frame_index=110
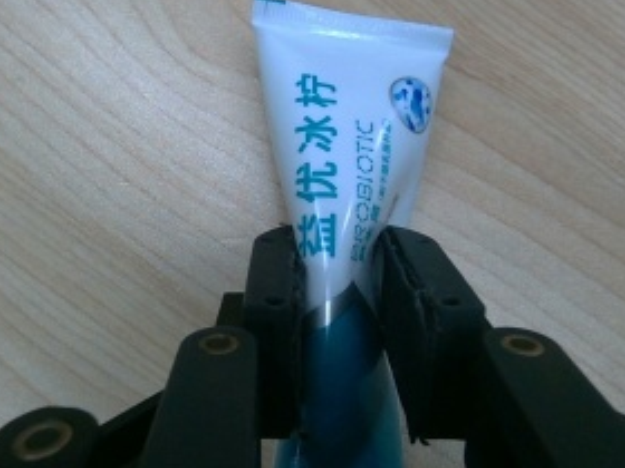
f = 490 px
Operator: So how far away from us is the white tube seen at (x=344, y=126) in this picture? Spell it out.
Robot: Eighty-eight millimetres
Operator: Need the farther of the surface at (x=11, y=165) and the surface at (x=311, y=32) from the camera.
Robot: The surface at (x=11, y=165)
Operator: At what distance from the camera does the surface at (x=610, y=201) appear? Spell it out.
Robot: One hundred twenty-five millimetres
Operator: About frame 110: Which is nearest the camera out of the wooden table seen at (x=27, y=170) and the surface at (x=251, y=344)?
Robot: The surface at (x=251, y=344)
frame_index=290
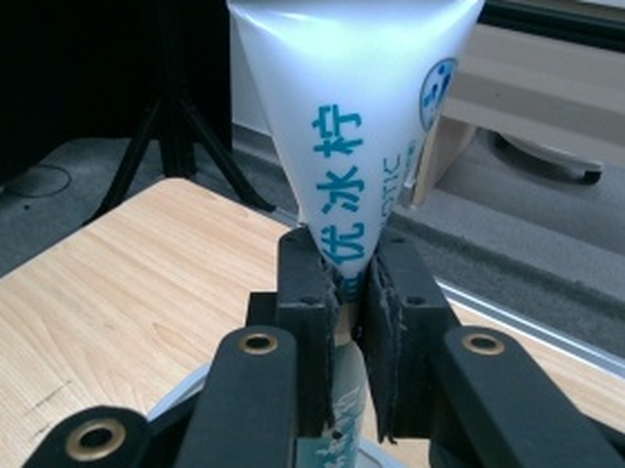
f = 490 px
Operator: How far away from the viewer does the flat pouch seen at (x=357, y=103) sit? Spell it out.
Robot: Seventy-three millimetres
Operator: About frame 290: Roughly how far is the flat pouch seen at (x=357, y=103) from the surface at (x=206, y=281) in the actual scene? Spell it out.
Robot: Four hundred fifteen millimetres
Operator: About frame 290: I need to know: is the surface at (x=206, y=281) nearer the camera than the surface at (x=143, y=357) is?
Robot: No
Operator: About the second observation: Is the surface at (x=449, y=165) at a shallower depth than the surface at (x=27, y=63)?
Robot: No
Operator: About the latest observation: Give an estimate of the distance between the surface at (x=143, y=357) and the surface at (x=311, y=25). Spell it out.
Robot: Three hundred eighty-two millimetres
